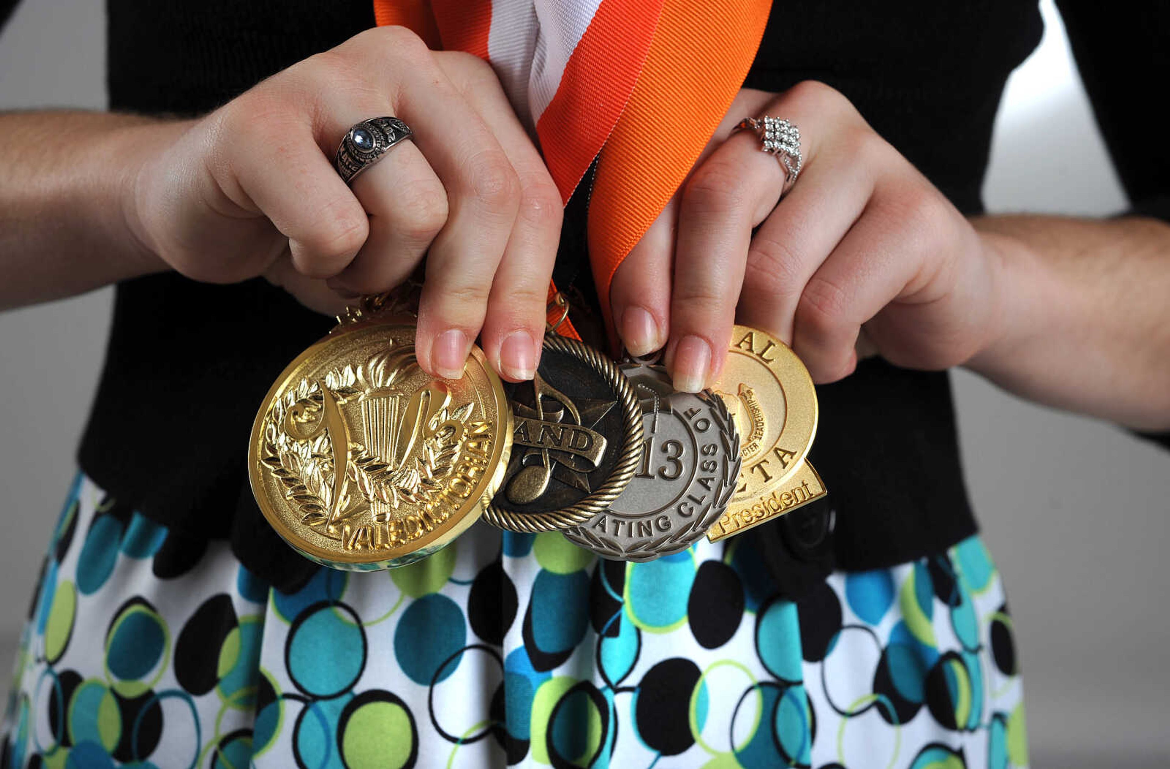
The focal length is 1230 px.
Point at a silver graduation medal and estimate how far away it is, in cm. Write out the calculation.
Position in the image: (669, 472)
Edges: (634, 559), (704, 390)
Span in the image = sqrt((704 - 634)^2 + (559 - 390)^2) = 183 px
True span: about 4.6 cm
Depth = focal length * true span / span in the image = 1230 * 4.6 / 183 = 30.9 cm
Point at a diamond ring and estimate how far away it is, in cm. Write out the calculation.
Position in the image: (778, 144)
Edges: (760, 118), (799, 174)
Span in the image = sqrt((799 - 760)^2 + (174 - 118)^2) = 68 px
True span: about 1.7 cm
Depth = focal length * true span / span in the image = 1230 * 1.7 / 68 = 30.8 cm
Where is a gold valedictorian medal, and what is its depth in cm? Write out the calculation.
Position in the image: (377, 448)
Edges: (253, 492), (505, 403)
Span in the image = sqrt((505 - 253)^2 + (492 - 403)^2) = 267 px
True span: about 6.4 cm
Depth = focal length * true span / span in the image = 1230 * 6.4 / 267 = 29.5 cm
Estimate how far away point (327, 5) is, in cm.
34.5
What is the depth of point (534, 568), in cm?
32.8
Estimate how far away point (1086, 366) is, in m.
0.422
